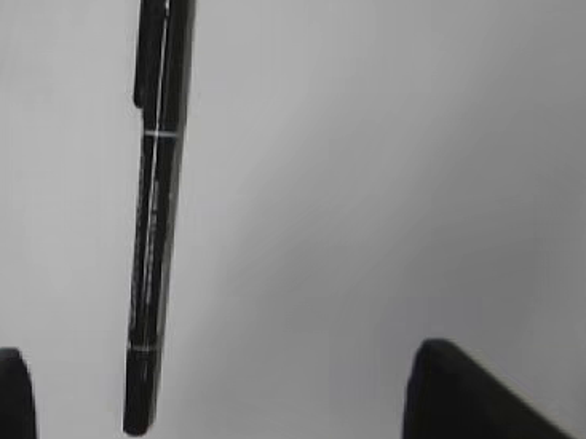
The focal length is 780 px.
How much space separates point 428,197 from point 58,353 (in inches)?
4.63

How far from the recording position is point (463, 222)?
0.228m

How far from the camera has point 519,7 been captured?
0.727 feet

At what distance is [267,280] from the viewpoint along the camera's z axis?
22.8 cm

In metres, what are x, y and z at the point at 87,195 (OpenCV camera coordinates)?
(-0.059, -0.007, 0.222)

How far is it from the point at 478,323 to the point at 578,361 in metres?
0.031

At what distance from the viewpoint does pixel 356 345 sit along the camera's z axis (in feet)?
0.760

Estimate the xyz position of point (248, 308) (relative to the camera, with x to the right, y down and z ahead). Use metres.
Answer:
(-0.013, 0.026, 0.229)

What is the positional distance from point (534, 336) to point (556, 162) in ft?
0.165

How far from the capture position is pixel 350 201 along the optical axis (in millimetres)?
226

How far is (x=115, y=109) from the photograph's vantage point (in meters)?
0.220

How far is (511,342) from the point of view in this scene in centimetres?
23.3

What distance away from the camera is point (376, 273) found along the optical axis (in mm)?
229

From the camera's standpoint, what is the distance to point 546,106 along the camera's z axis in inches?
8.86

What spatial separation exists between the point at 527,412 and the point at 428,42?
14.3 cm

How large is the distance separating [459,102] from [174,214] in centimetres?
8.6

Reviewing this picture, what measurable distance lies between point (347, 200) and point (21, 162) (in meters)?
0.094

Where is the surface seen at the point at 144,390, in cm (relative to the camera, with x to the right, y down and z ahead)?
(-4.3, 5.0, 22.5)
